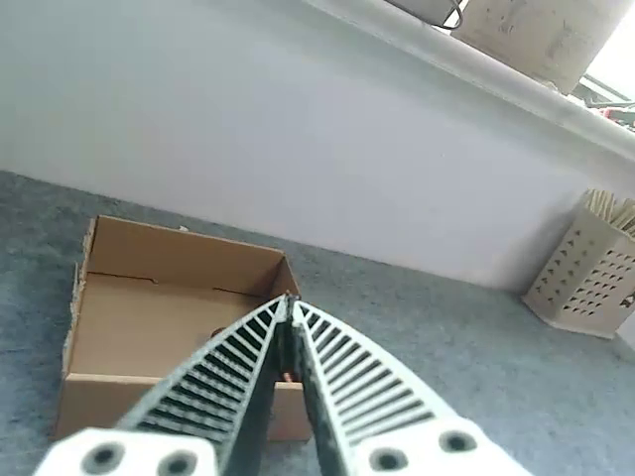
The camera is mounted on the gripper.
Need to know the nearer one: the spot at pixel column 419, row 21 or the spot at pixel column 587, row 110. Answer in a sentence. The nearer one is the spot at pixel column 419, row 21.
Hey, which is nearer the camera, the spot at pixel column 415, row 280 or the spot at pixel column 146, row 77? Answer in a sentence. The spot at pixel column 146, row 77 is in front.
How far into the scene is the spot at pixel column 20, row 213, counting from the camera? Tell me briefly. 37.9 cm, roughly.
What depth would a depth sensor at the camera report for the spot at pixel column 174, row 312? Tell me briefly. Somewhere near 34.7 cm.
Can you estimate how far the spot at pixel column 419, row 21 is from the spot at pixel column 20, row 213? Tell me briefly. Somewhere around 39.3 cm.
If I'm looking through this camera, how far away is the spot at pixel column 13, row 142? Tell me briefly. Around 40.6 cm.
